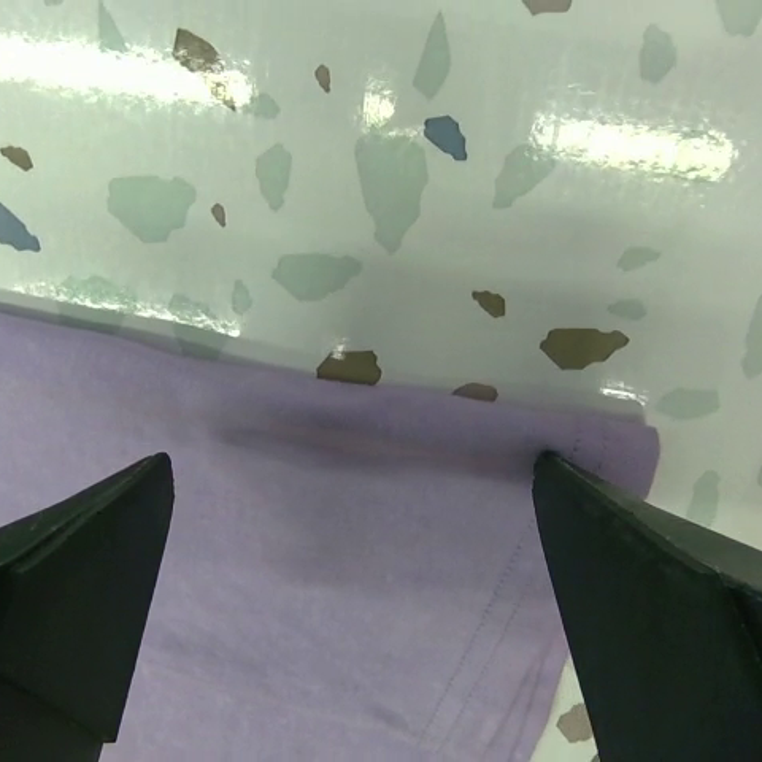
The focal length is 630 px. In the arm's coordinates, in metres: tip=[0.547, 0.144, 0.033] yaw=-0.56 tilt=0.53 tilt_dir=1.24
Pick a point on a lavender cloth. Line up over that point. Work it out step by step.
Lavender cloth: pixel (353, 610)
Going straight down, the gripper lands at: (359, 437)
Gap right in the picture ≈ -0.002 m
Gap up in the picture ≈ -0.059 m
Picture right, in the arm's axes = (cos(yaw), sin(yaw)) = (cos(-0.56), sin(-0.56)) = (0.847, -0.531)
Picture up, in the arm's axes = (-sin(yaw), cos(yaw)) = (0.531, 0.847)
Move = gap right × picture right + gap up × picture up = -0.002 × (0.847, -0.531) + (-0.059) × (0.531, 0.847) = (-0.033, -0.049) m
Target = tip + move = (0.547, 0.144) + (-0.033, -0.049) = (0.514, 0.095) m
Distance to move = √((-0.033)² + (-0.049)²) = 0.059 m
Lined up already (within 0.02 m)? 0.059 ≥ 0.02, so no
